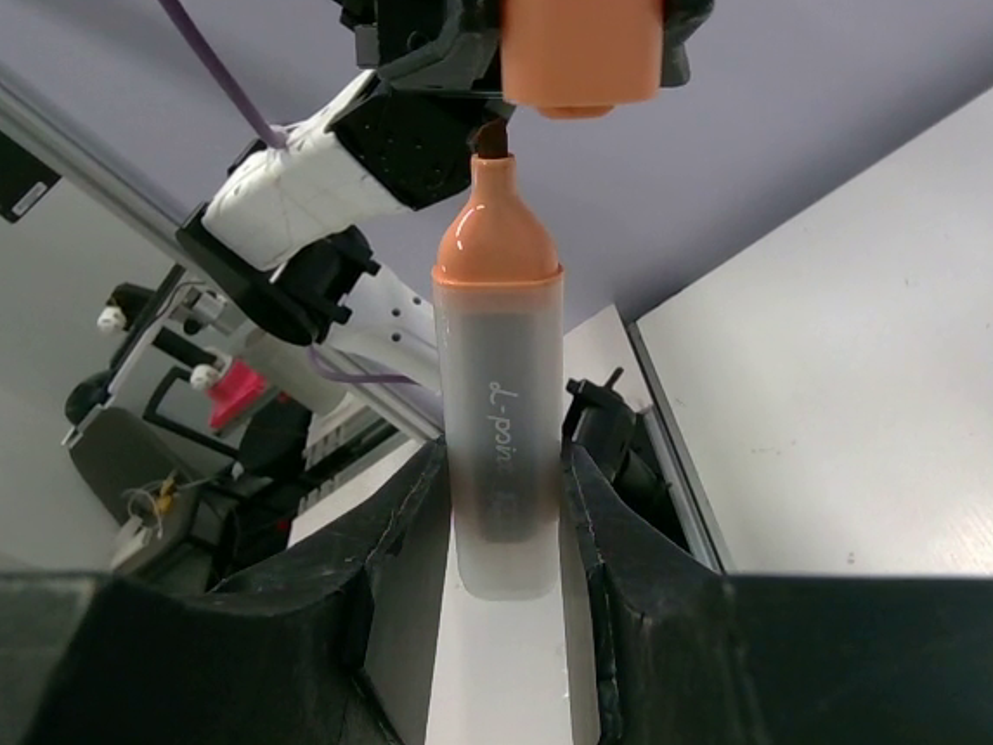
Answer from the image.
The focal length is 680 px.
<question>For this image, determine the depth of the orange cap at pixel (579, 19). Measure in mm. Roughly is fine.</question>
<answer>93mm</answer>
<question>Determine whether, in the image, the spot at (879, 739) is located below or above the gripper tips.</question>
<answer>below</answer>
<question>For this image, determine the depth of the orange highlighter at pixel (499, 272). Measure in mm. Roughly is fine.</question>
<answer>118mm</answer>
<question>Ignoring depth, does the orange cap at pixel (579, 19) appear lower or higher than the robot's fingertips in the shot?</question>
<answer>higher</answer>
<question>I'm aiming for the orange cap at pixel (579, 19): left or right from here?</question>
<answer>right</answer>
